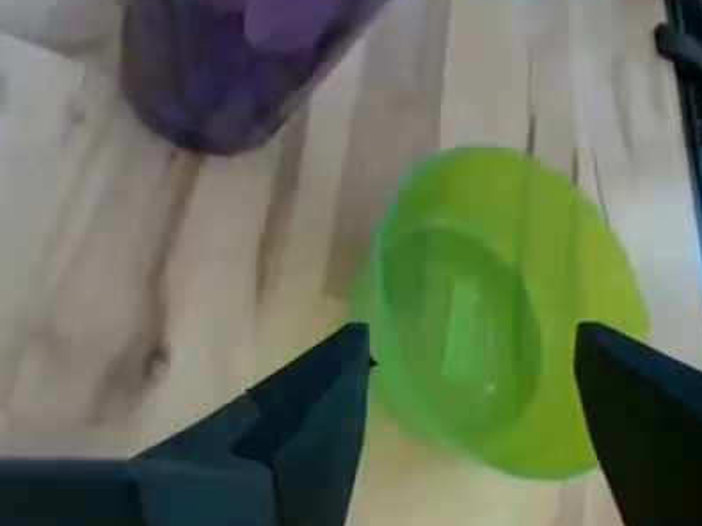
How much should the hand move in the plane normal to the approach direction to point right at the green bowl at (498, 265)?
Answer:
Right: 3 centimeters, down: 4 centimeters.
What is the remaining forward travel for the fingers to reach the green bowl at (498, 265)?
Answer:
14 centimeters.
